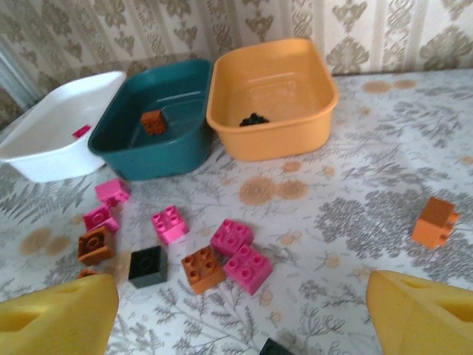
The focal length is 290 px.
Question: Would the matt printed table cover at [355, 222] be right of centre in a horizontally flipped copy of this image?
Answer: No.

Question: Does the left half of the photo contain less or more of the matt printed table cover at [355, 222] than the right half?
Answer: Less.

